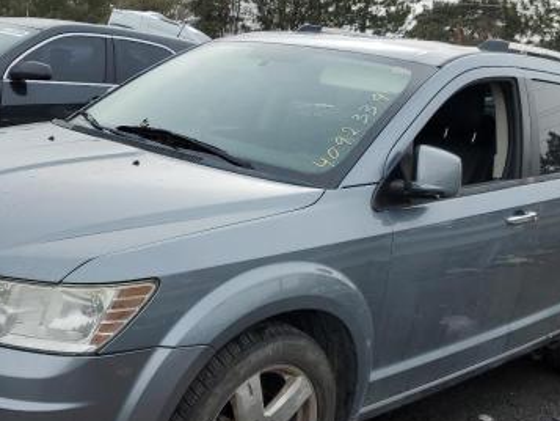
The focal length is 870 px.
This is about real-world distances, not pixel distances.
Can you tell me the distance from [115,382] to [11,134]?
1.70 metres

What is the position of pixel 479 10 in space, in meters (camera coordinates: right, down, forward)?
(11.38, -11.41, 51.24)

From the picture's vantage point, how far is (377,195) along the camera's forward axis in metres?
3.19

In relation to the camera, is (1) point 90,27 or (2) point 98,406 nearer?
(2) point 98,406

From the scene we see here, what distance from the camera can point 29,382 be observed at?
2.27 meters

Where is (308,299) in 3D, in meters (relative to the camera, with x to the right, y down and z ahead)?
(0.09, 0.29, 2.85)

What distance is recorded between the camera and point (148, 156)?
3.33 metres

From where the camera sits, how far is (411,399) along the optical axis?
3612 mm

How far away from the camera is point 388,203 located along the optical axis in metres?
3.22

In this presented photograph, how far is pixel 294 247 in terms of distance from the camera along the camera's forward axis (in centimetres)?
284

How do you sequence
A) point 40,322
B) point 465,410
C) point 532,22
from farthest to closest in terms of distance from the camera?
point 532,22
point 465,410
point 40,322

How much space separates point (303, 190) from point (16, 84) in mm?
4793

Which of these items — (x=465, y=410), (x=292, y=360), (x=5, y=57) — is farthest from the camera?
(x=5, y=57)

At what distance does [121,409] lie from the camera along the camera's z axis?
2.40 m

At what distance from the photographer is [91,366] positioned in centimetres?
232

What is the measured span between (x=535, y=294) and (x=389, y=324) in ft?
4.04

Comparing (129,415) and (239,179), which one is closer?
(129,415)

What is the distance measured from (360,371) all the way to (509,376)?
7.52 feet

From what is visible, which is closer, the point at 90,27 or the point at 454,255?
the point at 454,255

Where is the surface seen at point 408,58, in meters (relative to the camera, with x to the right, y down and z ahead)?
(0.54, -0.64, 3.77)

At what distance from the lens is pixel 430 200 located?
3.40m

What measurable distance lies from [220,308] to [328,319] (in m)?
0.60

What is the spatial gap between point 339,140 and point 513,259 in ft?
3.59
